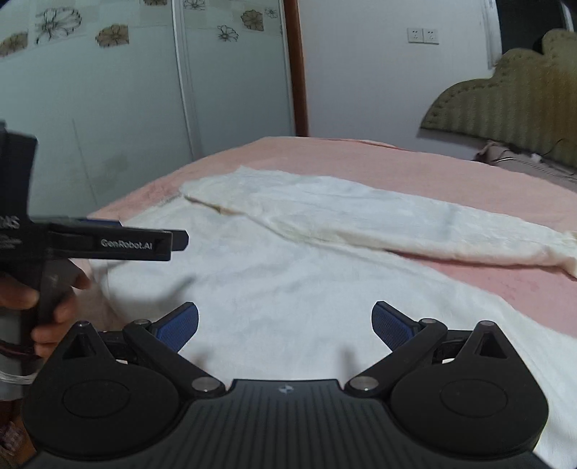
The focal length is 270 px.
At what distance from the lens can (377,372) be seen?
0.206ft

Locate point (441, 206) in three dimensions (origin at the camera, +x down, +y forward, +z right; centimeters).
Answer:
(-6.1, 38.7, 24.9)

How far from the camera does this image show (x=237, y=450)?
3.8 centimetres

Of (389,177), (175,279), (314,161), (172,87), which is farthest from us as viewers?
(172,87)

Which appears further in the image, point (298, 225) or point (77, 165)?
point (77, 165)

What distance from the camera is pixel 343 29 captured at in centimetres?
121.0

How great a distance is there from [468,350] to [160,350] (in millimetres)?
96

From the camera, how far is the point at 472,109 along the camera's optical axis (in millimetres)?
1014

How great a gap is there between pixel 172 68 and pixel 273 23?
858 mm

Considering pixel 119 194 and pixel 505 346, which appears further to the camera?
pixel 119 194

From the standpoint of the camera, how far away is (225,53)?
1179 mm

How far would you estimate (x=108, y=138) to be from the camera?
828 mm

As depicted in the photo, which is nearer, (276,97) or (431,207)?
(431,207)

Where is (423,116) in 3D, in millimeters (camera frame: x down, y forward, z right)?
(-712, 1238, 747)

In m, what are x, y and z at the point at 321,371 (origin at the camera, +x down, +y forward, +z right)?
(0.089, 0.171, 0.022)

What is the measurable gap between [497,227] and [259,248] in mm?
367

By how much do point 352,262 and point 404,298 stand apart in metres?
0.066

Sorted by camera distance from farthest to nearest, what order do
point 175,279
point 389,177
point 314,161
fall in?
point 314,161
point 389,177
point 175,279

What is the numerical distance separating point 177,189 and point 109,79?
0.744 m

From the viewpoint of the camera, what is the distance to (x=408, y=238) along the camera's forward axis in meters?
0.291

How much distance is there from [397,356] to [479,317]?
194 millimetres

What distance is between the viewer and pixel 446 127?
1.155 m

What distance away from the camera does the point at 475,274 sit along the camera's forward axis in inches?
10.29
